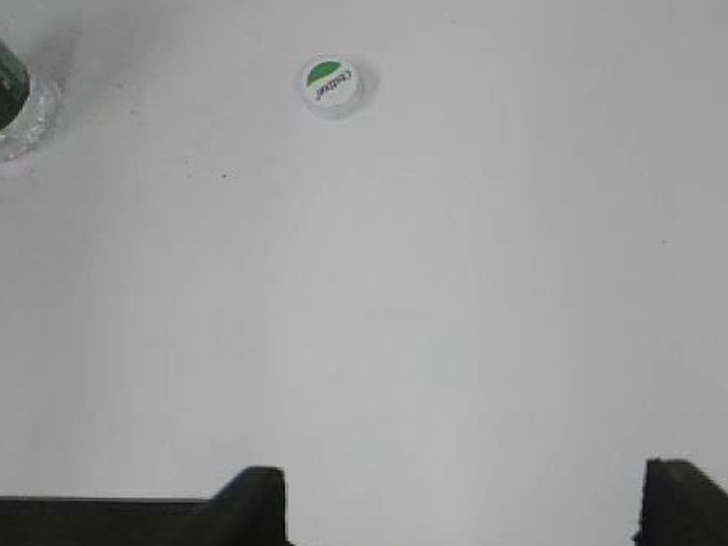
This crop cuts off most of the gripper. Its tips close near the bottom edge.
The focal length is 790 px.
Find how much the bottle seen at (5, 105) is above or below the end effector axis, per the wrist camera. Up: 2.4 centimeters.
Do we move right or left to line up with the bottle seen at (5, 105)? Left.
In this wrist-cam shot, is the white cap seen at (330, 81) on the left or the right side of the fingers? Left.
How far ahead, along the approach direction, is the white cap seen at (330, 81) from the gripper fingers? About 35.4 centimeters.
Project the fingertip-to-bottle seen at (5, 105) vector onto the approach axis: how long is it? About 30.8 centimeters.
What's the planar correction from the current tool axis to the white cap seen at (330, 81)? Left: 6.5 centimeters, up: 3.1 centimeters.
